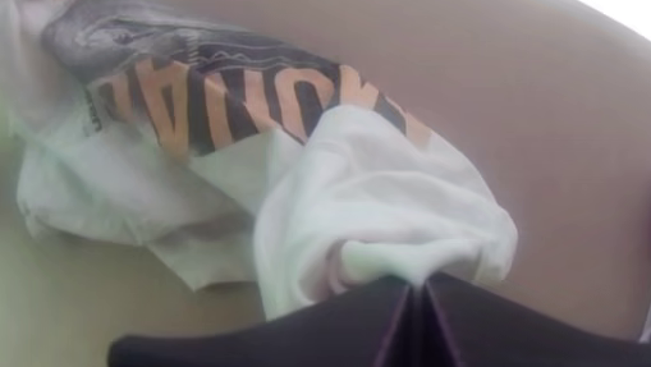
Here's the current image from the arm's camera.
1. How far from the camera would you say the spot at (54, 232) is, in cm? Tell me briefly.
It's 38.1cm away.
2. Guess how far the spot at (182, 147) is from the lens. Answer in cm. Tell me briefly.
Depth: 28.9cm.
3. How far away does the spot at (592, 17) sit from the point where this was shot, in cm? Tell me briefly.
It's about 36.2cm away.
